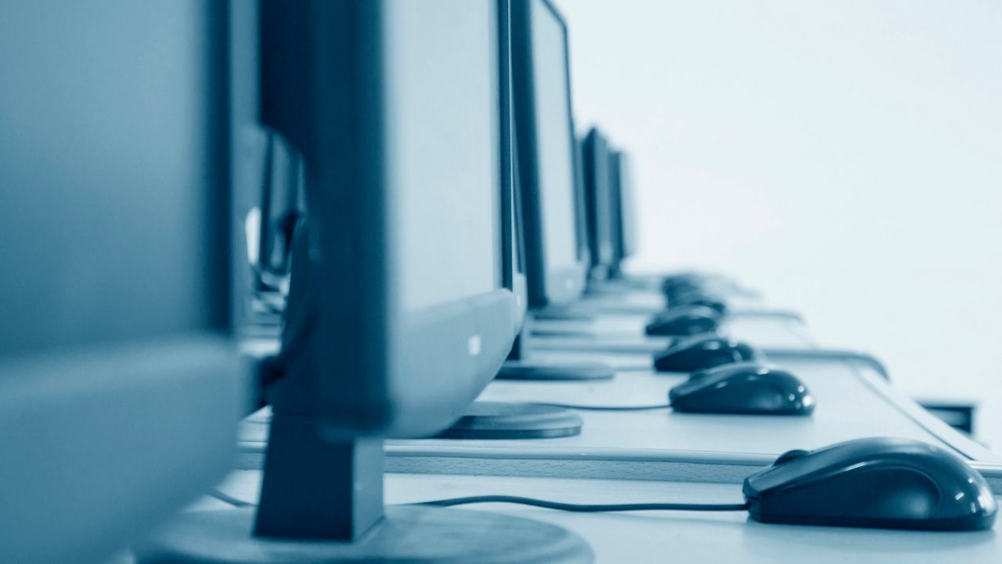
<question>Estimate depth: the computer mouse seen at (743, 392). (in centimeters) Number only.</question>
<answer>140.8</answer>
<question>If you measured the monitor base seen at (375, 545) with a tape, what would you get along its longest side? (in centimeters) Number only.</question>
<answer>22.9</answer>
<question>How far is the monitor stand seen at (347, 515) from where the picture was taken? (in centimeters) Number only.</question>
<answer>93.5</answer>
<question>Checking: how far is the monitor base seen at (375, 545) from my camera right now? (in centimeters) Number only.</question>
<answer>93.1</answer>
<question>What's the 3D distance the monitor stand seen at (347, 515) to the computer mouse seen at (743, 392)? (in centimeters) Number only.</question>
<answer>54.2</answer>
